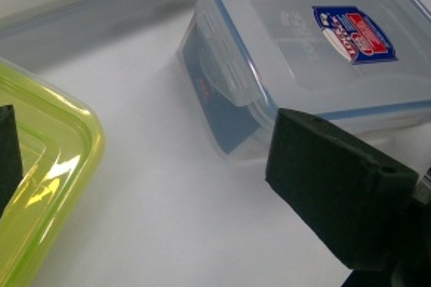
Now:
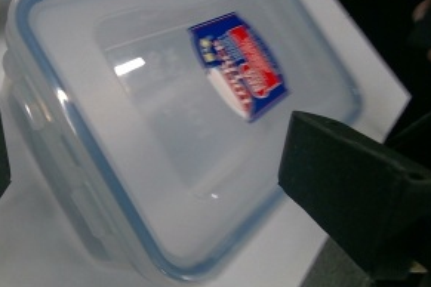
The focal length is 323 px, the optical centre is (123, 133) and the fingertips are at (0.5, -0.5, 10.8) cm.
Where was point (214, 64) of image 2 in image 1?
[329, 27]
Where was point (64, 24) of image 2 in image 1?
out of view
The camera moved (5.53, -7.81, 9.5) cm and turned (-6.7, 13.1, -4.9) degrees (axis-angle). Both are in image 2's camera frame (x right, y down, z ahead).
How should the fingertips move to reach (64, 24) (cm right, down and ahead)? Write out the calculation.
In image 1: out of view, so can't triangulate
Depth ≈ 12.0 cm
Right of the camera = (x − centre x) × depth ÷ focal length = (64 − 123) × 12.0 ÷ 323 = -2.2 cm
Down from the camera = (y − centre y) × depth ÷ focal length = (24 − 133) × 12.0 ÷ 323 = -4.0 cm
Offset = (right, down, depth) − fingertips = (-2.2, -4.0, 12.0) − (0.5, -0.5, 10.8) = (-2.7, -3.5, 1.2) cm
Between the fingers? no
